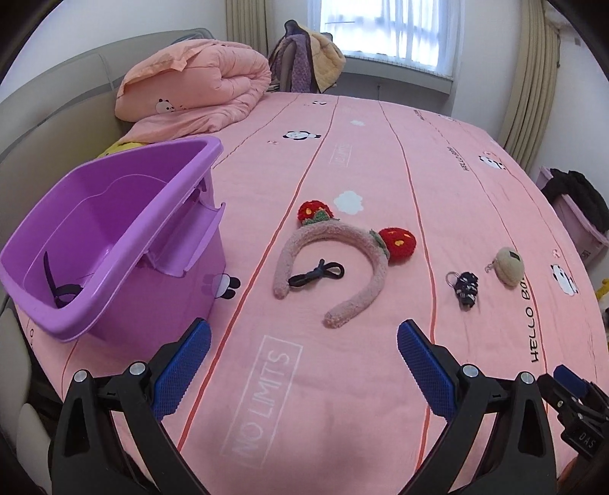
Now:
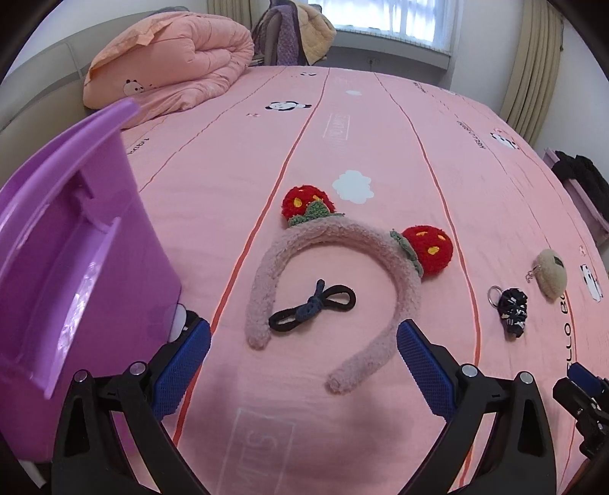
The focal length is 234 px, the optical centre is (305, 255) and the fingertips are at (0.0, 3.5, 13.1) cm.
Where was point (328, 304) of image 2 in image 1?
[326, 273]
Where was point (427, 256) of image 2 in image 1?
[394, 246]
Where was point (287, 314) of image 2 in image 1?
[300, 277]
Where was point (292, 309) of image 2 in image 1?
[303, 275]
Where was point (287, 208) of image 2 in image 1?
[301, 214]
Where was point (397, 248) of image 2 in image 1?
[373, 240]
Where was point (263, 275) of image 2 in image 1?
[286, 252]
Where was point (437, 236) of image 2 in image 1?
[404, 234]
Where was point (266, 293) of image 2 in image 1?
[287, 263]
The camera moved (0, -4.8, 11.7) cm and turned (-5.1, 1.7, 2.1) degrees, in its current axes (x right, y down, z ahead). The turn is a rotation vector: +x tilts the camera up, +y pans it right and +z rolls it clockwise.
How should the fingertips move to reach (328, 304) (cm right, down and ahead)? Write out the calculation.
Match in image 1: (326, 273)
Lens distortion: small
Without the rotation = (326, 273) rotated by (5.1, -1.7, -2.1) degrees = (319, 251)
Shift in y = 251 - 304 = -53 px
Pixels from centre = 251 - 255 = -4 px
Depth = (focal length * move down - pixels from centre * move ahead) / shift = (234 * (-4.8) - (-4) * 11.7) / (-53) = (-1123.2 - (-46.8)) / (-53) = -1076.4 / (-53) = 20.3 cm
Right of the camera = (x - centre x) * depth / focal length = (328 - 305) * 20.3 / 234 = 2.0 cm
Down from the camera = (y - centre y) * depth / focal length = (304 - 255) * 20.3 / 234 = 4.3 cm
Offset = (right, down, depth) - fingertips = (2.0, 4.3, 20.3) - (0.0, 3.5, 13.1) = (2.0, 0.8, 7.2) cm
Between the fingers? no
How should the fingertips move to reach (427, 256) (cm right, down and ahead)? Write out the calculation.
Match in image 1: (394, 246)
Lens distortion: too large to triangulate
Depth by eye ≈ 20.5 cm
Right of the camera ≈ 11.9 cm
Down from the camera ≈ 0.2 cm
Offset = (right, down, depth) - fingertips = (11.9, 0.2, 20.5) - (0.0, 3.5, 13.1) = (11.9, -3.3, 7.4) cm
Between the fingers? no
